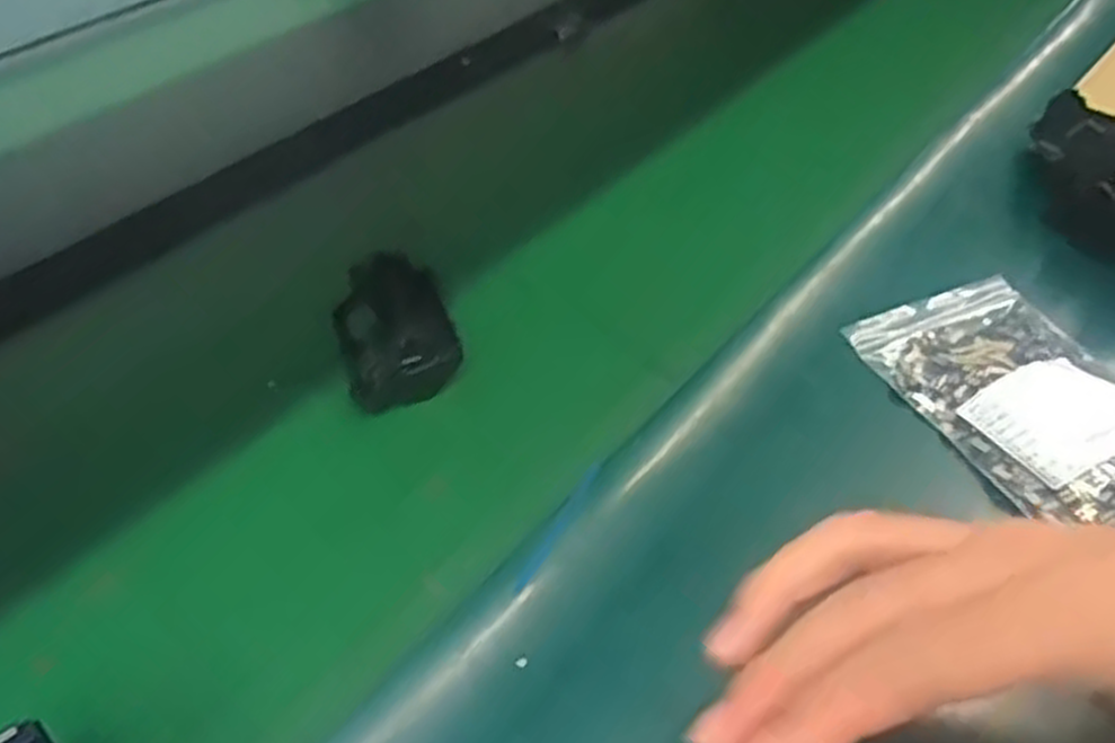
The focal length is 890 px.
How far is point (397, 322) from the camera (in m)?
0.414
